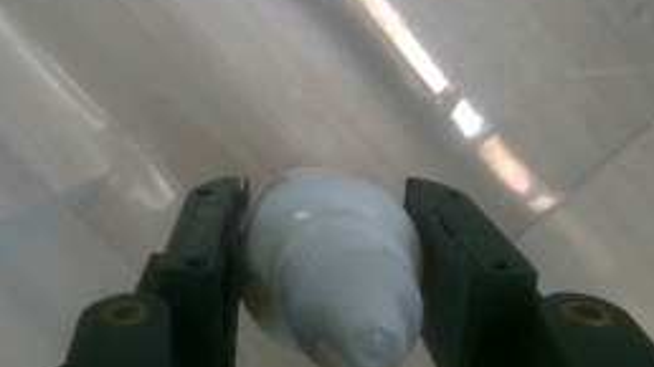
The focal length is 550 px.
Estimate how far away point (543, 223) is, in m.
0.157
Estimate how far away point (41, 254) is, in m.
0.159
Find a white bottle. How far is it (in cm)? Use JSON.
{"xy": [333, 244], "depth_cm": 7.8}
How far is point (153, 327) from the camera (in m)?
0.067
